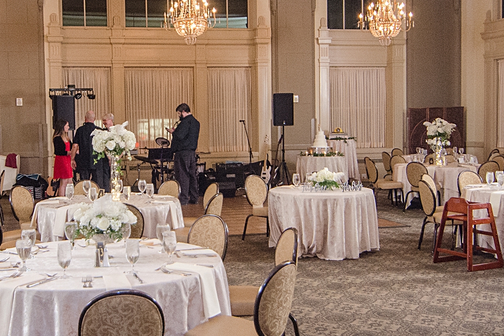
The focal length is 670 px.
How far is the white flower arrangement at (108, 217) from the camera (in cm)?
406.2
